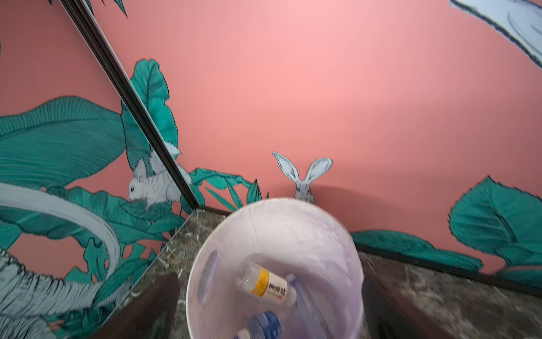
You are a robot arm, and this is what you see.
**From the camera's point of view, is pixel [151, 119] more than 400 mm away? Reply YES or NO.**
YES

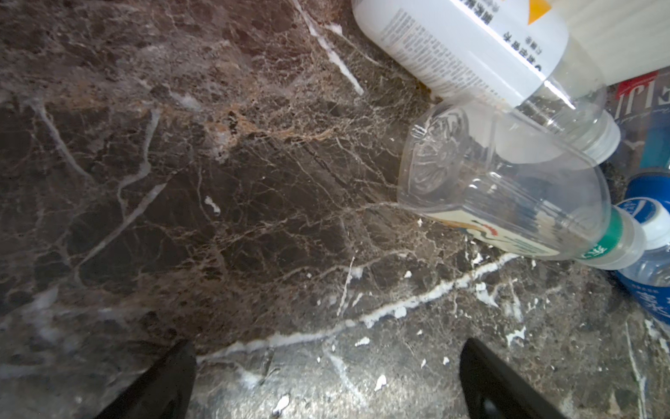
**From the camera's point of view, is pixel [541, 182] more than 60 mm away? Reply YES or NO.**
YES

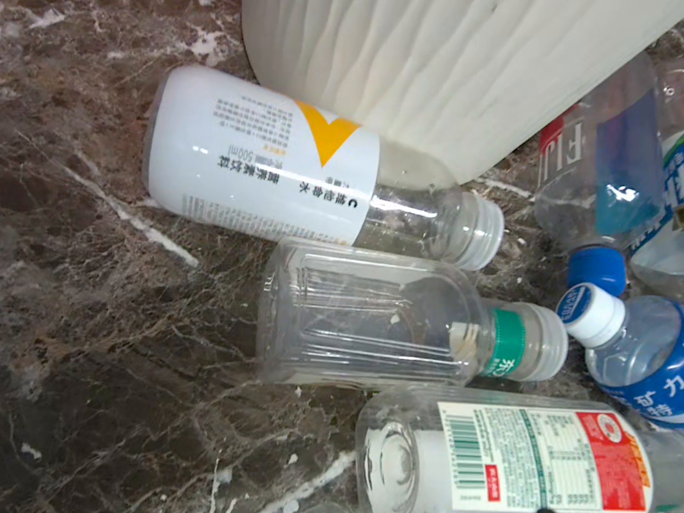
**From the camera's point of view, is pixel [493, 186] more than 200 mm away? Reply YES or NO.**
YES

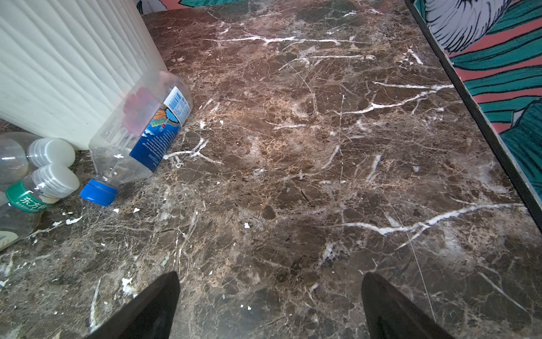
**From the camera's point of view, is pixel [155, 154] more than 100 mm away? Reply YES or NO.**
YES

